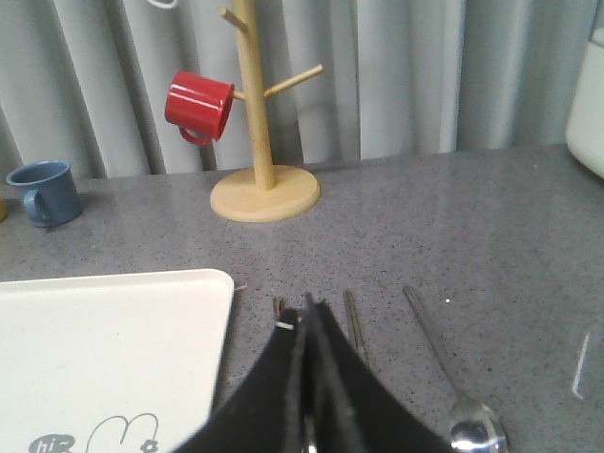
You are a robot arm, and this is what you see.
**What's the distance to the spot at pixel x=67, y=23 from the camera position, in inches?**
24.7

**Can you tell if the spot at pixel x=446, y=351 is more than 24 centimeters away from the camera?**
yes

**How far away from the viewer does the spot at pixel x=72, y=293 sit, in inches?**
18.9

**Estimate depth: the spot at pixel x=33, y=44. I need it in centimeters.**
65.3

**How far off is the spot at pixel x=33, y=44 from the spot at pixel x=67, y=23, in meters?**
0.068

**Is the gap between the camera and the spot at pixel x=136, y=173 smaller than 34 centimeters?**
no

